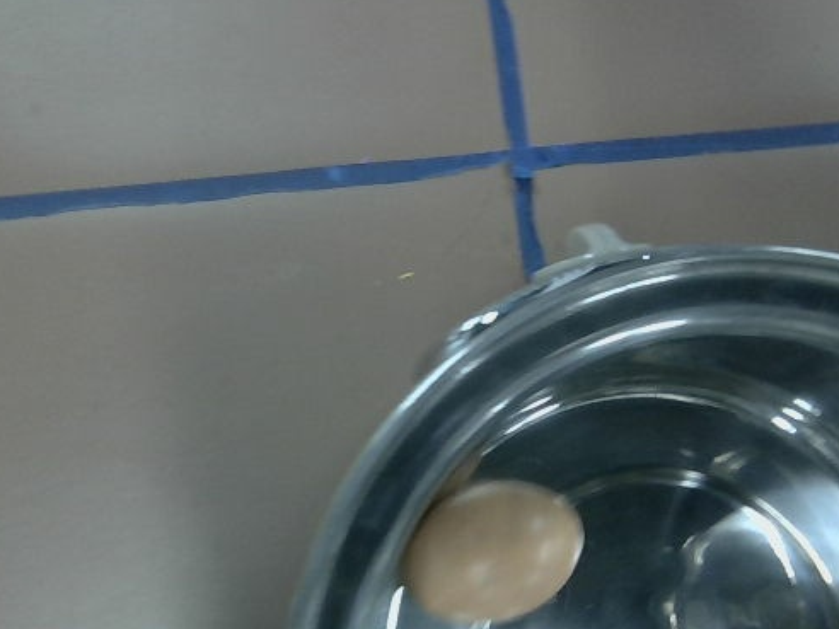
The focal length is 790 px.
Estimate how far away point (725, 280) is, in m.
0.223
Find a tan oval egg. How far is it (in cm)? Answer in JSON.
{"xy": [497, 548], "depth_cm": 22.3}
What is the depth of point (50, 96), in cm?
34.6
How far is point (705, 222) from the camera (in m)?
0.358
